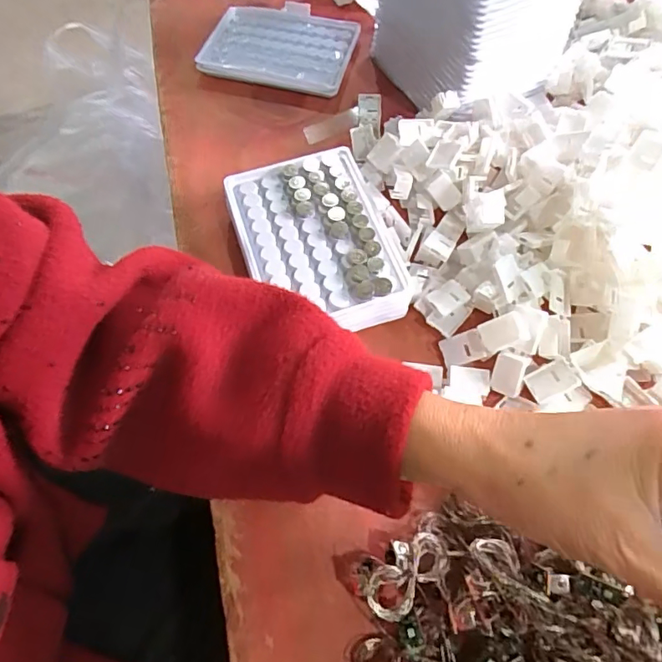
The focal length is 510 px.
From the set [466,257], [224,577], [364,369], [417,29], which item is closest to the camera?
[364,369]

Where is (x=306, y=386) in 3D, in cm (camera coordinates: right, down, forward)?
(-1.1, 2.5, 23.4)

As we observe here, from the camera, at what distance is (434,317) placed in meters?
0.34

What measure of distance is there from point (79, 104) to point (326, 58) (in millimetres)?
355

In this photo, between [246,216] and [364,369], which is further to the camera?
[246,216]

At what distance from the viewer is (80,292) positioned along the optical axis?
0.25 meters

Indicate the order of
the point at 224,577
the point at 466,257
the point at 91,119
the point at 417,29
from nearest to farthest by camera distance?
the point at 224,577, the point at 466,257, the point at 417,29, the point at 91,119

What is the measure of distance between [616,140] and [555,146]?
0.04m

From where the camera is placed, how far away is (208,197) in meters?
0.39

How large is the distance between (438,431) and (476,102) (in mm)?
278

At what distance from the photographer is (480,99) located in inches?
14.84

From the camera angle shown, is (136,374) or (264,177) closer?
(136,374)

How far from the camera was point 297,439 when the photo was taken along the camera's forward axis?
0.23m

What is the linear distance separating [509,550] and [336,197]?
23.3cm

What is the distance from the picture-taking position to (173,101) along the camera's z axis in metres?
0.43

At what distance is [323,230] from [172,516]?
0.27 metres

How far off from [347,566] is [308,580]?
0.074 ft

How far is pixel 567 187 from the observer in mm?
332

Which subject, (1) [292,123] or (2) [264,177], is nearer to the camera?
(2) [264,177]

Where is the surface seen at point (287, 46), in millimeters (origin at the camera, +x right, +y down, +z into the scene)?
(-40, -259, 448)

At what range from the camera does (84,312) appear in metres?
0.24

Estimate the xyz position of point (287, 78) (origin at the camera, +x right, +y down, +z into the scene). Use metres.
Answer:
(-0.038, -0.219, 0.428)

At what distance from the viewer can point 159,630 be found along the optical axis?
417 millimetres
